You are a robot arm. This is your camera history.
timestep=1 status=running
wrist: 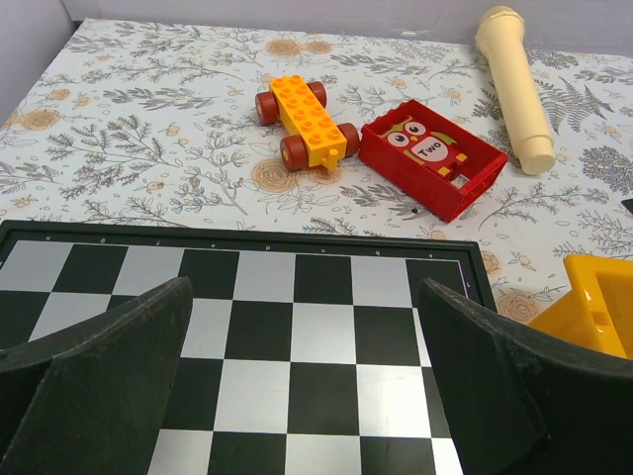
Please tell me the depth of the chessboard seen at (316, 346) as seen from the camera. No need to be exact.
21 cm
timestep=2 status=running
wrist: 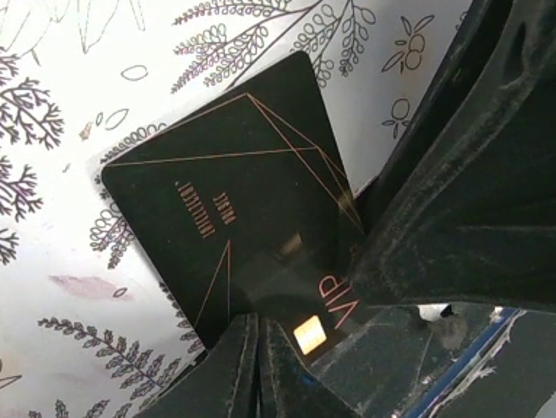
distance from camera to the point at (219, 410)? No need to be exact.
8 cm
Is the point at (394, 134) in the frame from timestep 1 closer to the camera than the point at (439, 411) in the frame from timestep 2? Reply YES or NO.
NO
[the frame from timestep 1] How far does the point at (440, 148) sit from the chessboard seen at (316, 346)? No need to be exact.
19 cm
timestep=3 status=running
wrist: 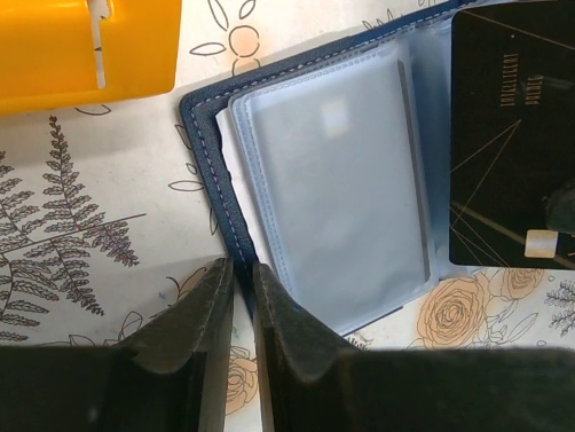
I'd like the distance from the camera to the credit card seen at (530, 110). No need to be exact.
13 cm
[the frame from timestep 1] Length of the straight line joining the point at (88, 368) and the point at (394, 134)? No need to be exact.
29 cm
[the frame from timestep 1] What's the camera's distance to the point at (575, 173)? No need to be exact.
34 cm
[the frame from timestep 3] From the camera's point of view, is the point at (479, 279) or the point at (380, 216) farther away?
the point at (479, 279)
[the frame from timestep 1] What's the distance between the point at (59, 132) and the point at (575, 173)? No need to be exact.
45 cm
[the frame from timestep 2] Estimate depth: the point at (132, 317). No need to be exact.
13 cm
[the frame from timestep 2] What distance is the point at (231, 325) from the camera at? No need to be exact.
13 cm
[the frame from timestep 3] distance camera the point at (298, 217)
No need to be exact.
15 cm
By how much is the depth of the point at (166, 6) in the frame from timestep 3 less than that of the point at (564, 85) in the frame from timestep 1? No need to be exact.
35 cm
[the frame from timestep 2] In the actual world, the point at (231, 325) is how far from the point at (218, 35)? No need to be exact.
6 cm
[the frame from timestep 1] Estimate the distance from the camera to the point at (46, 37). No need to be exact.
43 cm
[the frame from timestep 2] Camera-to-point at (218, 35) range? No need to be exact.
13 cm
